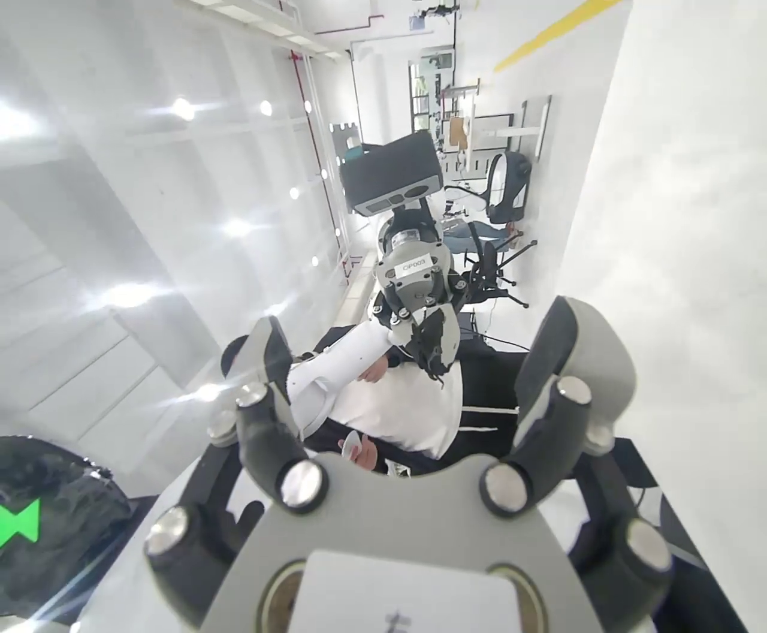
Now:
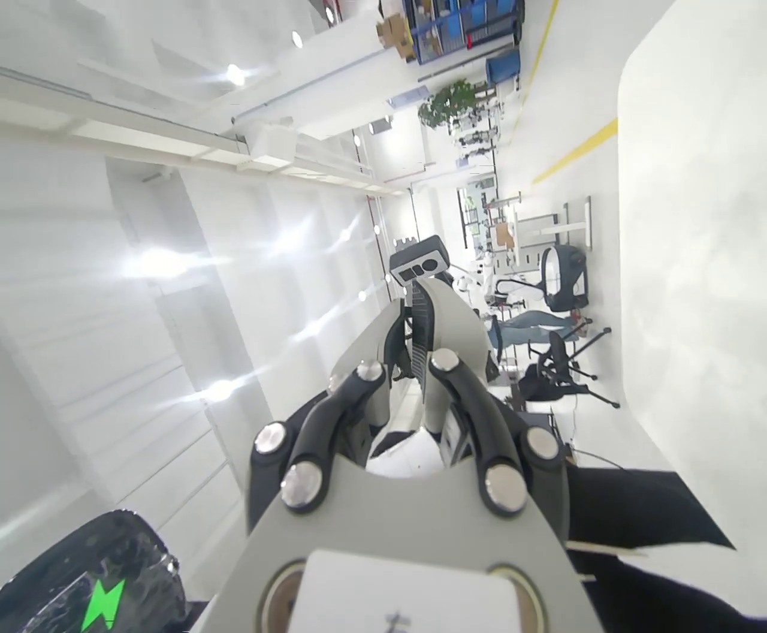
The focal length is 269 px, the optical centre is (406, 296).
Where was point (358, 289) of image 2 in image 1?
[289, 184]
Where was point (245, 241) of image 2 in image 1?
[112, 96]
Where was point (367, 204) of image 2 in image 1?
[292, 64]
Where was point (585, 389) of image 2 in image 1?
[505, 293]
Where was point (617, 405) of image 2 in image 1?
[527, 305]
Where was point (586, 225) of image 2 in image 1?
[540, 130]
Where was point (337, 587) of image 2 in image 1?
on the gripper
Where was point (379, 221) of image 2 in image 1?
[309, 94]
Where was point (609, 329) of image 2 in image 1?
[535, 242]
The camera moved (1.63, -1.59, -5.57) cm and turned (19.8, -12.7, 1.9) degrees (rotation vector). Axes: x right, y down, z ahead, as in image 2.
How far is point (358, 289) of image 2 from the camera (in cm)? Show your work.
In image 1: (289, 184)
Lens distortion: small
Without the rotation = (289, 184) rotated by (-19.8, 12.7, -1.9) degrees = (359, 289)
Disparity in x = 359 - 358 = 1 px, too small to triangulate
Depth by eye ~ 664.6 cm
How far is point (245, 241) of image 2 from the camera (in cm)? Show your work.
In image 1: (112, 96)
Lens distortion: small
Without the rotation = (112, 96) rotated by (-19.8, 12.7, -1.9) degrees = (244, 240)
Disparity in x = 244 - 245 = -1 px, too small to triangulate
Depth by eye ~ 450.2 cm
